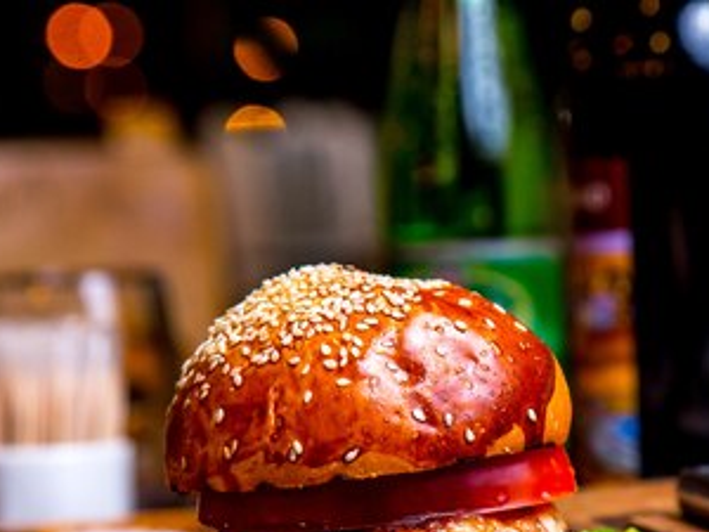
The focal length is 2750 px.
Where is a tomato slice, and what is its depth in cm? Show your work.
Location: (398, 497)
Edge pixels: (204, 521), (573, 474)
Apparent span = sqrt((573 - 204)^2 + (521 - 474)^2) = 372 px
Actual span: about 9.6 cm
Distance from the camera = focal length * actual span / apparent span = 2750 * 9.6 / 372 = 71.0 cm
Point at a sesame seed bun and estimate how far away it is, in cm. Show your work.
Location: (360, 384)
Edge pixels: (171, 403), (558, 365)
Apparent span = sqrt((558 - 171)^2 + (403 - 365)^2) = 389 px
Actual span: about 10.0 cm
Distance from the camera = focal length * actual span / apparent span = 2750 * 10.0 / 389 = 70.7 cm
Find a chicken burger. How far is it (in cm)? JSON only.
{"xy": [388, 511], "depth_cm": 70.2}
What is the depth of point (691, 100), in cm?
95.6
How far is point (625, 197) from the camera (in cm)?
96.0
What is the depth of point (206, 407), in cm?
71.1
